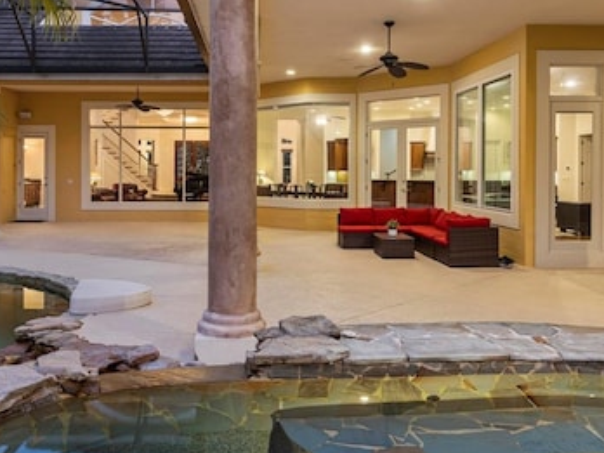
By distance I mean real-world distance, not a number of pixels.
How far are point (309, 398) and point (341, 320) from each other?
4.35ft

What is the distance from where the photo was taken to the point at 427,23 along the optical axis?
7.44m

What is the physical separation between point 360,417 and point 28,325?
2954 millimetres

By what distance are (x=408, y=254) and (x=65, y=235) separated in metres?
6.48

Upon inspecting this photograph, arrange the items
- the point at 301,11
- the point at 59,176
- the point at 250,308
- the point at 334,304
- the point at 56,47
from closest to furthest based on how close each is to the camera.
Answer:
1. the point at 250,308
2. the point at 334,304
3. the point at 301,11
4. the point at 56,47
5. the point at 59,176

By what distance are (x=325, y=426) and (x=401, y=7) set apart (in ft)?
16.6

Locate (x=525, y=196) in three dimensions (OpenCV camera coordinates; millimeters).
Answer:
(2904, -405, 7881)

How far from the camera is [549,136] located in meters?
7.78

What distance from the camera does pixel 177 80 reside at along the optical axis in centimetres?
1071

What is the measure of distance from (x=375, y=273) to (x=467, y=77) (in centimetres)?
409

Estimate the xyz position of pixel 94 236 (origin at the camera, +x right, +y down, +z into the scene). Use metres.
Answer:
(-3.91, 0.19, 10.72)

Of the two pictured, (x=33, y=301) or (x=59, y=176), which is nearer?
(x=33, y=301)

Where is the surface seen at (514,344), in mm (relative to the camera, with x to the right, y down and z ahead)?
(1508, 833, 4364)

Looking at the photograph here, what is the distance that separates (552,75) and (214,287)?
5830 millimetres

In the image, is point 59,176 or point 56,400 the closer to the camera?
point 56,400

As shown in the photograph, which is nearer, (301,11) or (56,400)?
(56,400)

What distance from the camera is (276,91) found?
1235 cm

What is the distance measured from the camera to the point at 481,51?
9.00 meters

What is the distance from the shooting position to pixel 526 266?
25.9 ft

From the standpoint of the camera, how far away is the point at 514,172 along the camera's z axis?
321 inches

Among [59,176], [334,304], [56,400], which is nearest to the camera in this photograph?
[56,400]

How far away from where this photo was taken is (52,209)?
13.5 meters

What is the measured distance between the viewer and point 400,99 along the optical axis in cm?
1112
